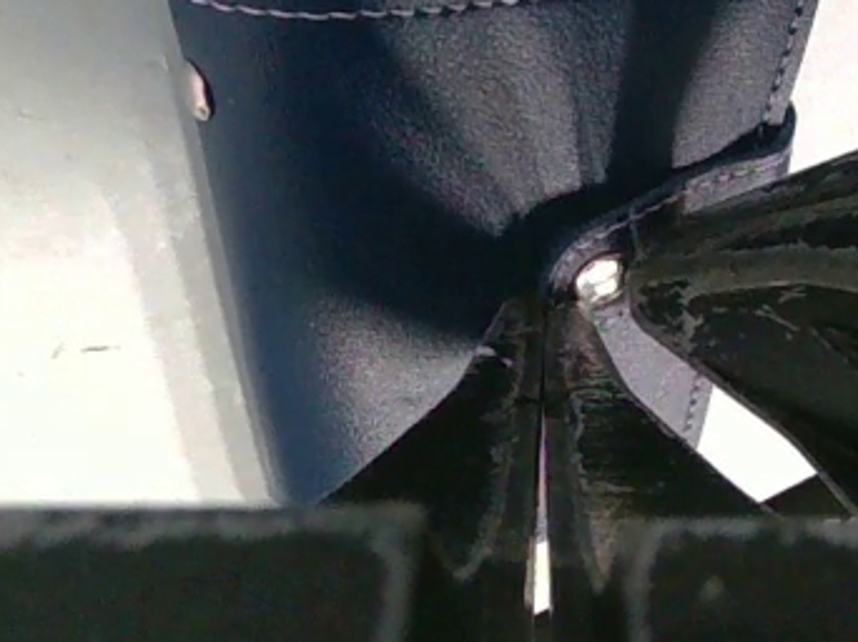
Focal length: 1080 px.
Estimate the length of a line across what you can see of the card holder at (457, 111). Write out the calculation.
Physical size ≈ 7.5 cm
Edges: (209, 213), (793, 77)
Size in pixels = √((793 − 209)² + (213 − 77)²) = 600 px
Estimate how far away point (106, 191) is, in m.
0.13
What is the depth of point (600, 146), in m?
0.13
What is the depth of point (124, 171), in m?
0.13
